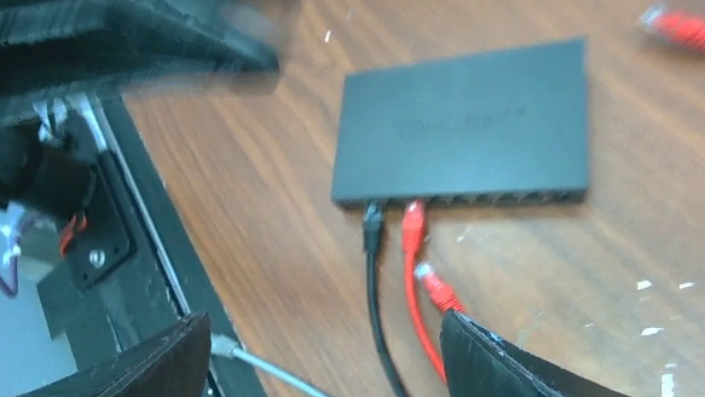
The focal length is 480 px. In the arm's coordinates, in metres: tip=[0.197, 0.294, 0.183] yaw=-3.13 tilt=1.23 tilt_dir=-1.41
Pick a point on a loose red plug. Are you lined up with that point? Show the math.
Loose red plug: pixel (438, 289)
Going straight down, the gripper lands at: (432, 370)
Error right in the picture ≈ 0.009 m
Error up in the picture ≈ 0.048 m
Picture right, in the arm's axes = (cos(yaw), sin(yaw)) = (cos(-3.13), sin(-3.13)) = (-1.000, -0.012)
Picture up, in the arm's axes = (-sin(yaw), cos(yaw)) = (0.012, -1.000)
Move = error right × picture right + error up × picture up = 0.009 × (-1.000, -0.012) + 0.048 × (0.012, -1.000) = (-0.008, -0.048) m
Goal = tip + move = (0.197, 0.294) + (-0.008, -0.048) = (0.189, 0.246) m
Length of the move = √((-0.008)² + (-0.048)²) = 0.049 m
Lined up (within 0.02 m)? 0.049 ≥ 0.02, so no
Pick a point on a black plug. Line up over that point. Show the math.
Black plug: pixel (373, 220)
Going straight down, the gripper lands at: (432, 370)
Error right in the picture ≈ -0.030 m
Error up in the picture ≈ 0.098 m
Picture right, in the arm's axes = (cos(yaw), sin(yaw)) = (cos(-3.13), sin(-3.13)) = (-1.000, -0.012)
Picture up, in the arm's axes = (-sin(yaw), cos(yaw)) = (0.012, -1.000)
Move = error right × picture right + error up × picture up = -0.030 × (-1.000, -0.012) + 0.098 × (0.012, -1.000) = (0.031, -0.098) m
Goal = tip + move = (0.197, 0.294) + (0.031, -0.098) = (0.228, 0.196) m
Length of the move = √(0.031² + (-0.098)²) = 0.103 m
Lined up already (within 0.02 m)? 0.103 ≥ 0.02, so no
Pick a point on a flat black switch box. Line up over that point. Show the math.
Flat black switch box: pixel (463, 122)
Going straight down, the gripper lands at: (432, 370)
Error right in the picture ≈ 0.037 m
Error up in the picture ≈ 0.152 m
Picture right, in the arm's axes = (cos(yaw), sin(yaw)) = (cos(-3.13), sin(-3.13)) = (-1.000, -0.012)
Picture up, in the arm's axes = (-sin(yaw), cos(yaw)) = (0.012, -1.000)
Move = error right × picture right + error up × picture up = 0.037 × (-1.000, -0.012) + 0.152 × (0.012, -1.000) = (-0.035, -0.152) m
Goal = tip + move = (0.197, 0.294) + (-0.035, -0.152) = (0.162, 0.142) m
Length of the move = √((-0.035)² + (-0.152)²) = 0.156 m
Lined up already (within 0.02 m)? 0.156 ≥ 0.02, so no
